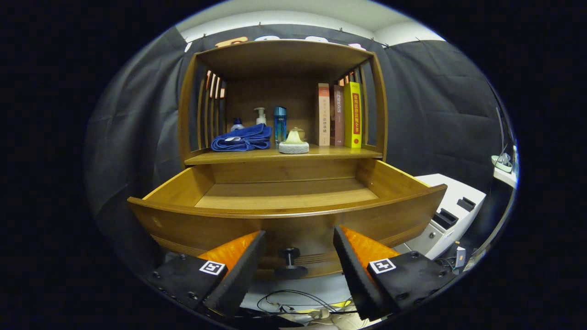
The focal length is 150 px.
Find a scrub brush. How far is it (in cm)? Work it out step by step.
Position in the image: (292, 145)
Edges: (281, 142), (307, 142)
Size in the image = 307 - 281 = 26 px
Real size ≈ 6.4 cm
Depth = focal length × real size / size in the image = 150 × 6.4 / 26 = 36.9 cm
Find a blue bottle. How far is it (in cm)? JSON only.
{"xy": [280, 129], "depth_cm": 62.9}
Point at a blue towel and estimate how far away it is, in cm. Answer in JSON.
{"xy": [255, 134], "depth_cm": 45.4}
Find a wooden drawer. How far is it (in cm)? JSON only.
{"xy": [290, 197], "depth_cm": 39.3}
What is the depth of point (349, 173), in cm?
51.2
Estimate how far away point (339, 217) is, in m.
0.135
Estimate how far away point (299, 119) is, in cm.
66.9
